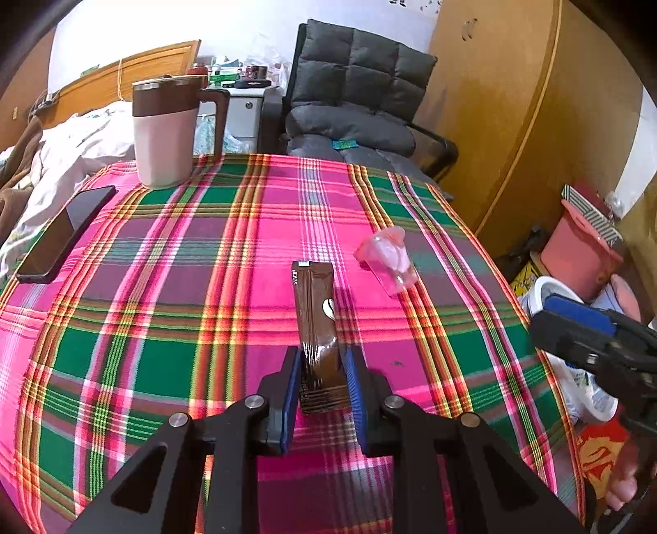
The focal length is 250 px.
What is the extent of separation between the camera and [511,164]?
16.44 inches

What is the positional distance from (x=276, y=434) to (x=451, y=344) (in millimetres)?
148

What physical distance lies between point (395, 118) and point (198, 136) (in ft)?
2.081

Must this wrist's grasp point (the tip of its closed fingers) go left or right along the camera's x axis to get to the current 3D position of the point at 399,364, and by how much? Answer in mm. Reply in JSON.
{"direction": "right", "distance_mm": 47}

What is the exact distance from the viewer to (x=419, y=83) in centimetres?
55.8

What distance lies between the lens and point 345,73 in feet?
1.760

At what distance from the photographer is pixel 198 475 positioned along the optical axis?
0.181ft

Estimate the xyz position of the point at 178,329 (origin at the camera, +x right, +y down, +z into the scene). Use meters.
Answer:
(-0.090, 0.026, 0.135)

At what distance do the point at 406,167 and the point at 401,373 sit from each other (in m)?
0.606

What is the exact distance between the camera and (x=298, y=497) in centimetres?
8.8

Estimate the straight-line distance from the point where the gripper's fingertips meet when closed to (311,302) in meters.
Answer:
0.028

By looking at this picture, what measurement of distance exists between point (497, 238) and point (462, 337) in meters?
0.564

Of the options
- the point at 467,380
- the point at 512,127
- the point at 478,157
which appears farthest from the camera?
the point at 478,157

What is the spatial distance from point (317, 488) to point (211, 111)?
883 mm

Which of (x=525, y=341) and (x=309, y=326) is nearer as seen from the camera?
(x=309, y=326)

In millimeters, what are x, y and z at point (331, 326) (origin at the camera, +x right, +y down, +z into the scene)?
(3, 20, 126)

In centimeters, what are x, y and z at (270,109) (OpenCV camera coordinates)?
(-12.3, -39.3, 44.6)

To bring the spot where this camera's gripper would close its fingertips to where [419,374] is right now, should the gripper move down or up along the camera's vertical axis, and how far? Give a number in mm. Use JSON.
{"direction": "down", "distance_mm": 21}

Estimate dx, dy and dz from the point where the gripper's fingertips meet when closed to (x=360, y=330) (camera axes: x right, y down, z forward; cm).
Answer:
(2.3, -0.7, 3.2)

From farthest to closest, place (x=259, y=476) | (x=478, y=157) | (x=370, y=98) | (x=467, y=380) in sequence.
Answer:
(x=370, y=98)
(x=478, y=157)
(x=467, y=380)
(x=259, y=476)

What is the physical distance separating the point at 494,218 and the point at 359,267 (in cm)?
53.8

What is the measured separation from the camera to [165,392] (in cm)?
10.7

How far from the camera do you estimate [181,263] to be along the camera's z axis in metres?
0.170

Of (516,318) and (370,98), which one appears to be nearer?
(516,318)

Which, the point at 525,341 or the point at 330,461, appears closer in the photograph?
the point at 330,461

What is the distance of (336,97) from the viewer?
0.611 m

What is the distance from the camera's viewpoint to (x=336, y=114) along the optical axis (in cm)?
62.6
